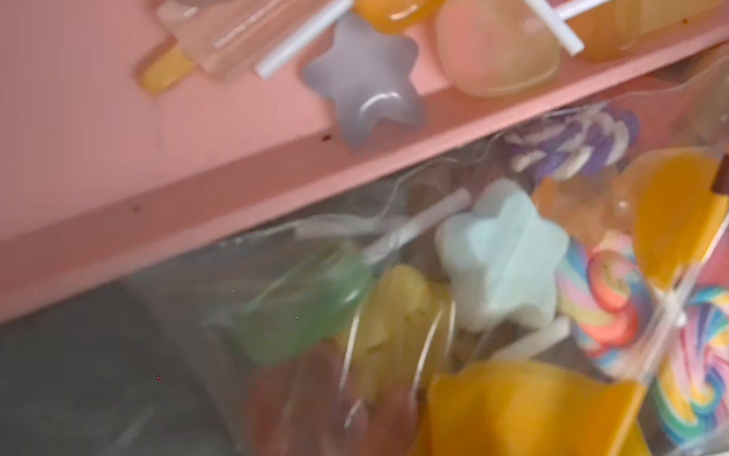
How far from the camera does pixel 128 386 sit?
0.112 meters

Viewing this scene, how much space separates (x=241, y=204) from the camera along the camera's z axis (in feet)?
0.339

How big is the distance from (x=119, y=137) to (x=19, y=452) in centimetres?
4.8

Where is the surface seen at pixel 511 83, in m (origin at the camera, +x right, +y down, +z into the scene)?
(0.028, -0.025, 0.107)

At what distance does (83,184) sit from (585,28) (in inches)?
3.49

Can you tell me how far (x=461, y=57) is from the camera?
0.107 metres

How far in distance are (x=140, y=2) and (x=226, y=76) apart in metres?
0.016

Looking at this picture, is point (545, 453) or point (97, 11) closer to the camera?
point (545, 453)

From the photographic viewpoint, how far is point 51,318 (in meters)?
0.111

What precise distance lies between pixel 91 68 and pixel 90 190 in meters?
0.018

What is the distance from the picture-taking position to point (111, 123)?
107 millimetres

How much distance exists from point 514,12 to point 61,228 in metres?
0.080

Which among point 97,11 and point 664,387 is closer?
point 664,387

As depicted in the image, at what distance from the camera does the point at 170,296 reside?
11.2 cm

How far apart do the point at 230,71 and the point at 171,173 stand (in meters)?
0.018

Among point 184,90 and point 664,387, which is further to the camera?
point 184,90

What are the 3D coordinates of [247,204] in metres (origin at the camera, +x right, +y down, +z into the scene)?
(-0.017, -0.004, 0.102)

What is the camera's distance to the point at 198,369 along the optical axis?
0.113 m

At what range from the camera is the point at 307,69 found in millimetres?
108

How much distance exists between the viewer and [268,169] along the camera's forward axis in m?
0.108

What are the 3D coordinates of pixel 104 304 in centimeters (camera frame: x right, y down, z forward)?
(-3.9, 1.1, 11.1)
